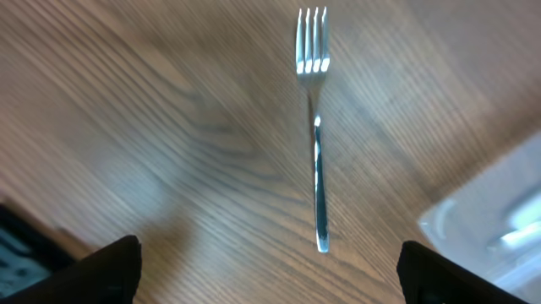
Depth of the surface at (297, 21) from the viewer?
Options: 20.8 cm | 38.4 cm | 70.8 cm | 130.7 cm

20.8 cm

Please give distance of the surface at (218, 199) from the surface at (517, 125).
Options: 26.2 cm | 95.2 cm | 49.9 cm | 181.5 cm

26.2 cm

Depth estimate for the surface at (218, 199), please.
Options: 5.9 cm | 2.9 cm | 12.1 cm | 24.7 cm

24.7 cm

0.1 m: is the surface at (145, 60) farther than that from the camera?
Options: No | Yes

Yes

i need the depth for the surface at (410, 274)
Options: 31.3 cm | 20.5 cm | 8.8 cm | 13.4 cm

8.8 cm

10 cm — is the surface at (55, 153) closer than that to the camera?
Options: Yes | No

No

